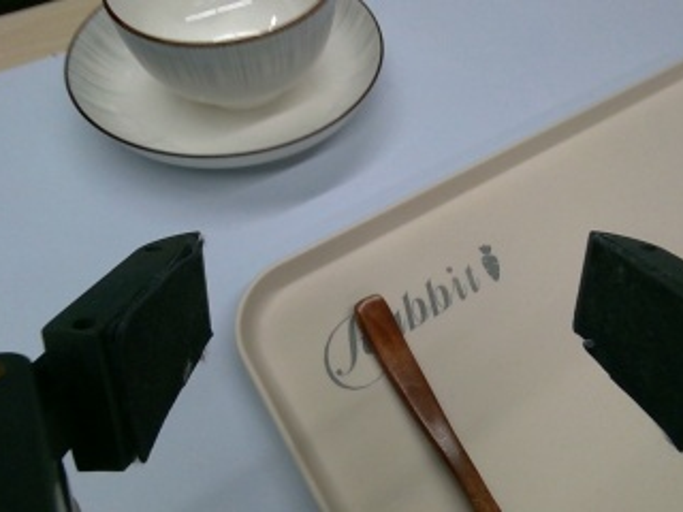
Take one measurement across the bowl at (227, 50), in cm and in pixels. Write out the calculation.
Physical size ≈ 9.0 cm
Opposite edges: (133, 54), (319, 54)
Size in the image = 319 - 133 = 186 px
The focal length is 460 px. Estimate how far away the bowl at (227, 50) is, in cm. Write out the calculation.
Distance from the camera = focal length * physical size / size in the image = 460 * 9.0 / 186 = 22.3 cm
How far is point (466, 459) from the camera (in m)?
0.181
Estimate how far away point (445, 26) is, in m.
0.327
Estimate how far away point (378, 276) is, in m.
0.224
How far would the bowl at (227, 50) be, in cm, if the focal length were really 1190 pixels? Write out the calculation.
Distance from the camera = focal length * physical size / size in the image = 1190 * 9.0 / 186 = 57.6 cm
